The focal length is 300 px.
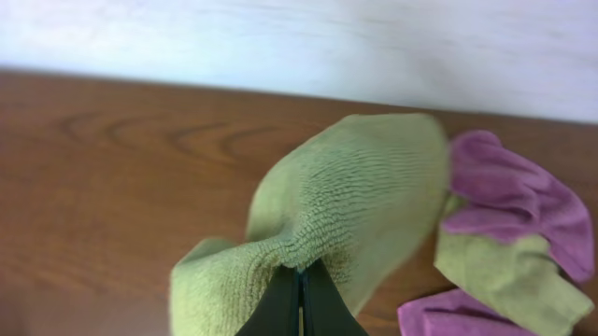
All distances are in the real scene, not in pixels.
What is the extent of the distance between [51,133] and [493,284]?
2.358 feet

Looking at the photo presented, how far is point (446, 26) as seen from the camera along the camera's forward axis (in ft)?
1.25

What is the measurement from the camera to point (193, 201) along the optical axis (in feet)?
1.54

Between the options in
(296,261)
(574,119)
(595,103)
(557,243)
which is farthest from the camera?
(574,119)

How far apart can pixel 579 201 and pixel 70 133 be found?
2.638ft

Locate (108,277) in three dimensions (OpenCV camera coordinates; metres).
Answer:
(-0.267, 0.159, 0.429)

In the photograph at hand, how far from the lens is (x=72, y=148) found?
0.51 metres

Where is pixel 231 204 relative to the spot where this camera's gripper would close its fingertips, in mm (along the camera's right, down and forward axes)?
(-100, 24, 371)

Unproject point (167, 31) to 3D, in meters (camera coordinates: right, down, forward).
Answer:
(-0.192, -0.202, 0.450)

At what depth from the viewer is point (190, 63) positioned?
1.669 ft

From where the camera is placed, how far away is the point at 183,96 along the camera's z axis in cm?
54.5

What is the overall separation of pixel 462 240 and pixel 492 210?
0.06 meters

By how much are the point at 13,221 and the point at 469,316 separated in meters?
0.67

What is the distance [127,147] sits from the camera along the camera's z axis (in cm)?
50.9

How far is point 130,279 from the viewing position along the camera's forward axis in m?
0.43

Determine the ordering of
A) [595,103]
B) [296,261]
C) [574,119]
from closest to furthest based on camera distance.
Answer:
1. [296,261]
2. [595,103]
3. [574,119]

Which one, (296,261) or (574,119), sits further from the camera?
(574,119)

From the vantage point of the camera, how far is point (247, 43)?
0.45 meters

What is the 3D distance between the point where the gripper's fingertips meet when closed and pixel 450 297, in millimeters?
388

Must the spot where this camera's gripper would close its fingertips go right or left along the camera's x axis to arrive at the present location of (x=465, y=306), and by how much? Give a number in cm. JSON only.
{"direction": "right", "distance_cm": 21.9}

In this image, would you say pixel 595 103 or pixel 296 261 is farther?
pixel 595 103

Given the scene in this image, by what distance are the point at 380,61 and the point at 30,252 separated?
59.1 centimetres

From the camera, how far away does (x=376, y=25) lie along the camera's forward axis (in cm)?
39.2

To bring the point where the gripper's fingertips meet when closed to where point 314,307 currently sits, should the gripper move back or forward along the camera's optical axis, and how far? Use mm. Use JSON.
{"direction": "back", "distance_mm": 30}

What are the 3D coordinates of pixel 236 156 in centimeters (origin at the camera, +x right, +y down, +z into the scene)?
(-9.7, -1.7, 49.7)

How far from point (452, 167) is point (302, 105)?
262 millimetres

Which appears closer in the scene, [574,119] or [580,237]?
[580,237]
